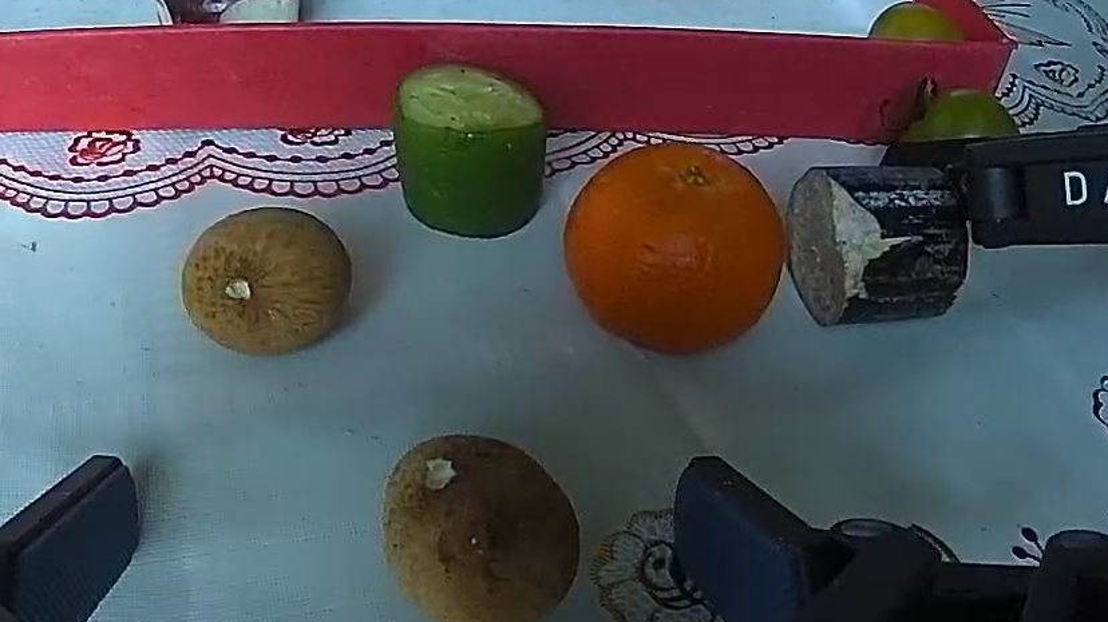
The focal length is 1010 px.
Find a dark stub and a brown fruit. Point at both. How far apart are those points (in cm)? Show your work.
Dark stub: at (877, 242), depth ≈ 18.3 cm
Brown fruit: at (479, 533), depth ≈ 13.5 cm
Gap across the image ≈ 9.2 cm
Depth gap = 18.3 − 13.5 = 4.8 cm
Straight-line distance = √(gap across the image² + depth gap²) = √(9.2² + 4.8²) = 10.4 cm
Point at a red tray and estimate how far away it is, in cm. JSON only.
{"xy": [285, 78], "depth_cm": 23.6}
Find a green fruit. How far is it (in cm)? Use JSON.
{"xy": [917, 24], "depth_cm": 25.8}
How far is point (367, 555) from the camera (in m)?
0.155
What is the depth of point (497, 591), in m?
0.134
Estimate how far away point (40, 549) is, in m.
0.105
